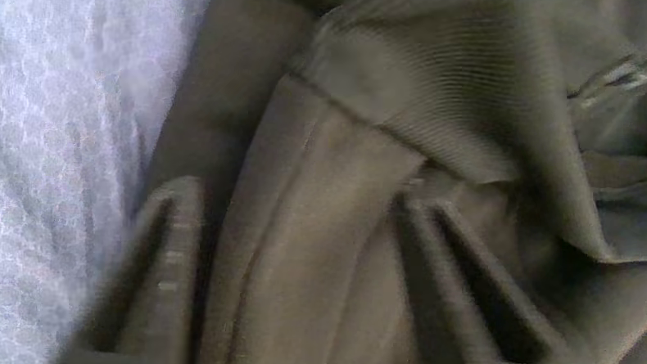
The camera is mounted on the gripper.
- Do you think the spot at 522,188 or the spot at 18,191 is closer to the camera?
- The spot at 18,191
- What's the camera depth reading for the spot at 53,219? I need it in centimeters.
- 16.6 centimetres
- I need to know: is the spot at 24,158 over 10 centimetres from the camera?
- Yes
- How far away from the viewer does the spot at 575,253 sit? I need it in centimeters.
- 25.2 centimetres
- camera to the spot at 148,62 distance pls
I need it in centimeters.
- 17.3 centimetres
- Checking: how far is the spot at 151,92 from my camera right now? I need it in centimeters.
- 17.5 centimetres
